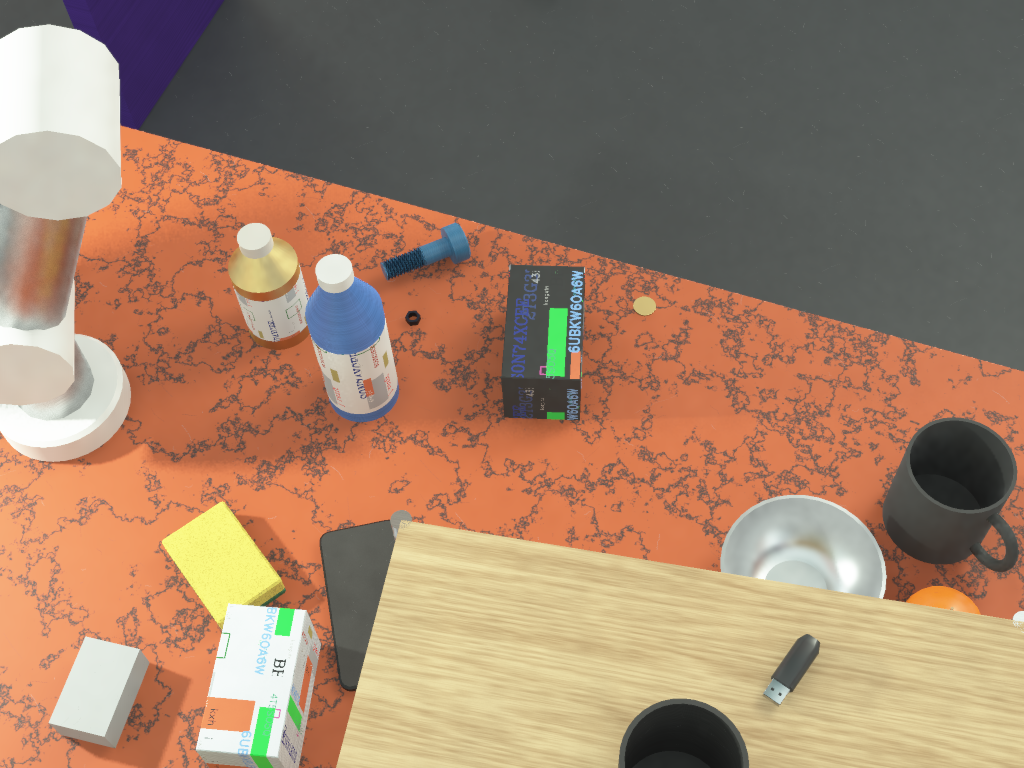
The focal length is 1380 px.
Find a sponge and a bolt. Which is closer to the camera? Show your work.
Sponge: at (223, 563), depth: about 116.8 cm
Bolt: at (430, 253), depth: about 132.9 cm
Comparison: 116.8 < 132.9
Answer: sponge
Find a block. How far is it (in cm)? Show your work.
Pixel: (99, 692)
Edge pixels: (80, 739), (118, 644)
Span in the image = sqrt((118 - 80)^2 + (739 - 644)^2) = 102 px
True span: about 7.9 cm
Depth = focal length * true span / span in the image = 1380 * 7.9 / 102 = 106.9 cm
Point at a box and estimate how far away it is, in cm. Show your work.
Pixel: (260, 689)
Edge pixels: (211, 680), (310, 698)
Span in the image = sqrt((310 - 211)^2 + (698 - 680)^2) = 101 px
True span: about 8.4 cm
Depth = focal length * true span / span in the image = 1380 * 8.4 / 101 = 114.8 cm
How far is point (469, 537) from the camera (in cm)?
90.2
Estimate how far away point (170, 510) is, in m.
1.225
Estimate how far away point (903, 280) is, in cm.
209.6
